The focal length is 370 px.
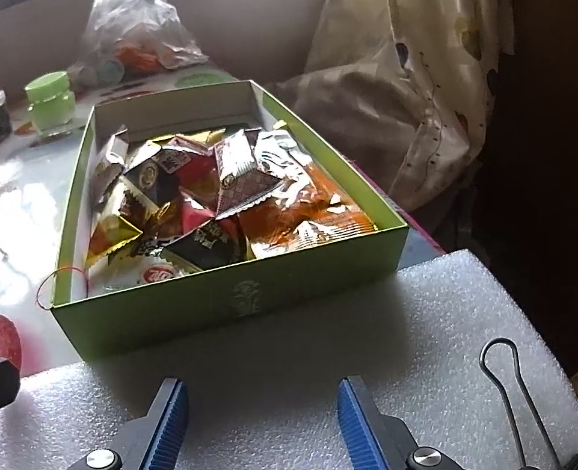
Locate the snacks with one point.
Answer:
(213,194)

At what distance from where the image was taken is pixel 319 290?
0.156 metres

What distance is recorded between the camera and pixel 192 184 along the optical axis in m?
0.197

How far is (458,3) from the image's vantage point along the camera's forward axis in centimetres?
48.3

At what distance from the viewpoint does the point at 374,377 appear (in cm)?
13.0

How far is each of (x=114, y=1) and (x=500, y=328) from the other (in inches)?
23.85

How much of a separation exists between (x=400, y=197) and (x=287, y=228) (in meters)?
0.454

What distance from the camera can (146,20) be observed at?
453mm

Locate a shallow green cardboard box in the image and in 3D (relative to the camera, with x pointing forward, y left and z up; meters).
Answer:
[225, 303], at (0.140, 0.024, -0.026)

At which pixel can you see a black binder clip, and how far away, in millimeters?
(526, 411), 116 millimeters

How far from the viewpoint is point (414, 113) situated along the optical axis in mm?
596

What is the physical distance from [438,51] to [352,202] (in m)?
0.508

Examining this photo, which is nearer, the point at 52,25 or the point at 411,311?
the point at 411,311

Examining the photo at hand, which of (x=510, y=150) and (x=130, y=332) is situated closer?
(x=130, y=332)

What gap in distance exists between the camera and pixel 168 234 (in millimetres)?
172

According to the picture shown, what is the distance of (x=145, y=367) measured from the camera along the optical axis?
0.424ft

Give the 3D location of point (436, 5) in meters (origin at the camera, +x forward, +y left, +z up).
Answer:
(0.509, -0.255, 0.399)

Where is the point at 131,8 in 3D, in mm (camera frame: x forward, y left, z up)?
(441, 220, 349)

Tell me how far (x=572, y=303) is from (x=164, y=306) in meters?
0.829
